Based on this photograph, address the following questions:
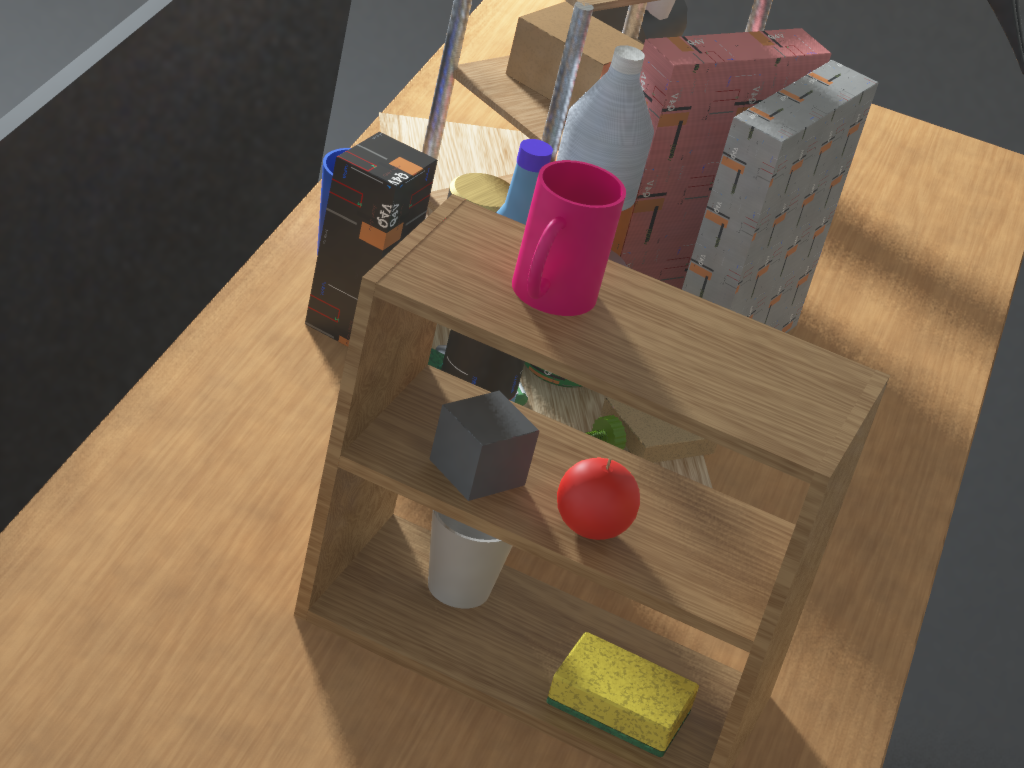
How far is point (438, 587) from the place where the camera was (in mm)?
1926

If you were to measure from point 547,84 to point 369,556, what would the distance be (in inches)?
25.56

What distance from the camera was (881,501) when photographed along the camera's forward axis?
2212mm

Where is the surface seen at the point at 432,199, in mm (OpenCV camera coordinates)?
(-88, -204, 2489)

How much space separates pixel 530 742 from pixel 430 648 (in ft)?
0.393

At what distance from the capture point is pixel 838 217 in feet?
8.755

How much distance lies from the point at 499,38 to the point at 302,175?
45.2 centimetres

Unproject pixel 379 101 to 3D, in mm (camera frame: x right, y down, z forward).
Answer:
(-254, -542, 4319)

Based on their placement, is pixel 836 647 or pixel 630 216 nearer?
pixel 836 647

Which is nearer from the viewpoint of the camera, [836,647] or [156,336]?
[836,647]

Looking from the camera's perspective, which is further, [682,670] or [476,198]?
[476,198]

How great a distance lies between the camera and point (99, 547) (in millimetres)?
1916

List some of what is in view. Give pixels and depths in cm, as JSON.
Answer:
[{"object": "box", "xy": [365, 224], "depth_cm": 215.9}, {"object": "sponge", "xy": [622, 694], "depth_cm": 183.6}]

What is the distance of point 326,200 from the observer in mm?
2307

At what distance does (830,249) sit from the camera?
2.601 meters

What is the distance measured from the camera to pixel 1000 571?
3498 millimetres

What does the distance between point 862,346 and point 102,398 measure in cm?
90.8

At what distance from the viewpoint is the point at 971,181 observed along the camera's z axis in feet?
9.245
